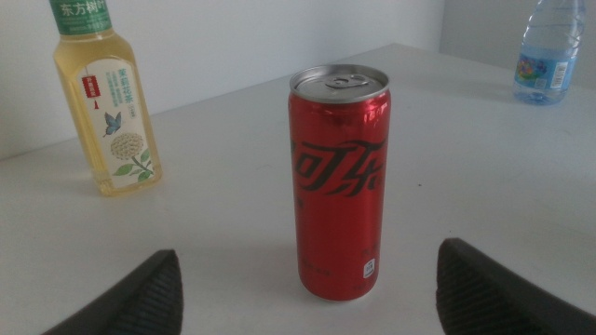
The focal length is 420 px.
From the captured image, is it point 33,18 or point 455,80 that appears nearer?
point 33,18

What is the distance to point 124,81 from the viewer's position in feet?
1.178

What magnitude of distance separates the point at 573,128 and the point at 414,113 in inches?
7.03

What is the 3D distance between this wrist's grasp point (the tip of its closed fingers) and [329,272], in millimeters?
153

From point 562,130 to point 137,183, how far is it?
0.469 m

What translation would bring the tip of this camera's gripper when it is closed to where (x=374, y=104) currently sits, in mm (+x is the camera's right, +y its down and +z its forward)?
(35, -63, 94)

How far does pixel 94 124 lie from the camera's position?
36.2cm

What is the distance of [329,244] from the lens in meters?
0.254

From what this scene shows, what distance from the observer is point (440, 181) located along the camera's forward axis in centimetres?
40.4

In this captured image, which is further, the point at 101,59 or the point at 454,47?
the point at 454,47

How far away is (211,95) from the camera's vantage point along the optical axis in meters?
0.616

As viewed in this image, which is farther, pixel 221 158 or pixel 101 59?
pixel 221 158

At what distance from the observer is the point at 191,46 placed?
56.5cm

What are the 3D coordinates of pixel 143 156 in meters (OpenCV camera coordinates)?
(-0.146, -0.010, 0.402)

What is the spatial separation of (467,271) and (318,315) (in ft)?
0.633

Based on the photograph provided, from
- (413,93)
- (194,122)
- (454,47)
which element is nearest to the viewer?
(194,122)

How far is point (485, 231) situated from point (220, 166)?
259 mm

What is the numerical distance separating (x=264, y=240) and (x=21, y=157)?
31.5cm

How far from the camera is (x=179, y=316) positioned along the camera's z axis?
4.56 inches

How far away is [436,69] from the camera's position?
68.6 cm

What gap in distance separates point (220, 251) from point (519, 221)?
0.804 ft

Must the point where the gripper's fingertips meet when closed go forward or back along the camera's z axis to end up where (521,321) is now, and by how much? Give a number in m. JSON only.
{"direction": "back", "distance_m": 0.040}

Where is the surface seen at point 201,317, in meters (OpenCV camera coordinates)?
(-0.063, 0.098, 0.276)

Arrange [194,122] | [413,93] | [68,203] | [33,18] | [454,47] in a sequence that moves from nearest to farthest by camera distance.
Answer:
[68,203]
[33,18]
[194,122]
[413,93]
[454,47]

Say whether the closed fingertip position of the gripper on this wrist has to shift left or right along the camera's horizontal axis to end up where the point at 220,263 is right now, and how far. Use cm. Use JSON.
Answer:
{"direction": "left", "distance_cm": 6.3}

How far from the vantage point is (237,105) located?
581 millimetres

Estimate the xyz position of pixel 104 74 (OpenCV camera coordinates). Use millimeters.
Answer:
(-158, -76, 347)
